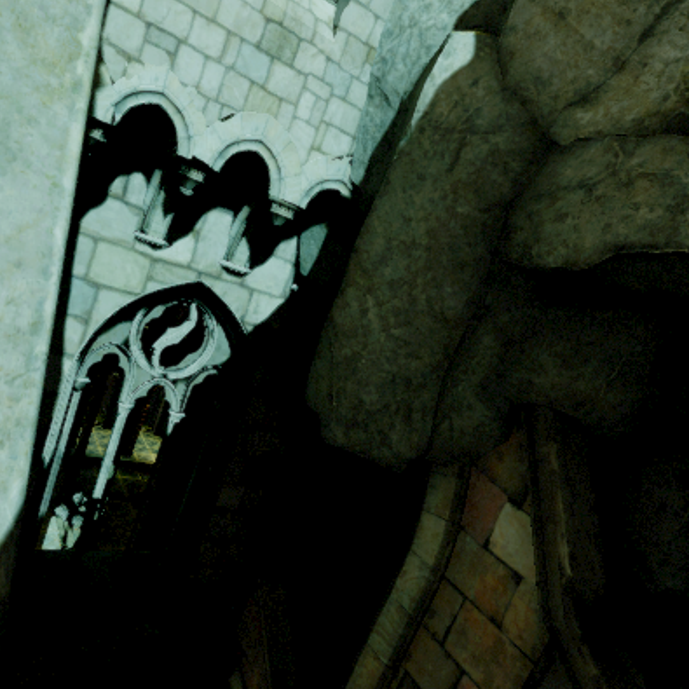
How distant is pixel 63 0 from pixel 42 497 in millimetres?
6681

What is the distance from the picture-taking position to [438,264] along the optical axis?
21.8 feet

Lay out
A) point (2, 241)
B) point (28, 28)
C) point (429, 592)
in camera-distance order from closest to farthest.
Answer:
point (2, 241), point (28, 28), point (429, 592)

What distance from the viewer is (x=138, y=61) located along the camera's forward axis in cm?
574

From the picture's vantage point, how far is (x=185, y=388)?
8475 mm

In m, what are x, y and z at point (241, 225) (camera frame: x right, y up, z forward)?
(-1.43, 1.58, 7.61)

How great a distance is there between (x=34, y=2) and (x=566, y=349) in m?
5.41

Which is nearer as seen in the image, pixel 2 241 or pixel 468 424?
pixel 2 241

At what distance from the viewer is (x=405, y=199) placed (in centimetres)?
662

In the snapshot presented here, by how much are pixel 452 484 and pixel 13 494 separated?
5.24m

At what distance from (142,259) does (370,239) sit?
298 centimetres

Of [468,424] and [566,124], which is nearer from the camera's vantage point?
[566,124]

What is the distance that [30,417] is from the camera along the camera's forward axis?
9.36 feet

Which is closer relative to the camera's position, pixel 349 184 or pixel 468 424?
pixel 468 424

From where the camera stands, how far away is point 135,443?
2839 cm

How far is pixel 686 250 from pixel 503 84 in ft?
8.55

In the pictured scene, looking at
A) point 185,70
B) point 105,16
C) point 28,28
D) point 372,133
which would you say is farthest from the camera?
point 372,133

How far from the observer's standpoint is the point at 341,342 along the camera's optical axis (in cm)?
713

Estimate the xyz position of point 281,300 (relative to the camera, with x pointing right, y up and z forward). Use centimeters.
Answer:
(-99, 63, 851)

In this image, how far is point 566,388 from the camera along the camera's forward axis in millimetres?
6032

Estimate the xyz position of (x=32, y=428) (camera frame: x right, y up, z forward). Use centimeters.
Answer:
(-170, -46, 285)

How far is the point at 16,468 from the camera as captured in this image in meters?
2.74

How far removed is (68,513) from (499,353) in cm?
2006
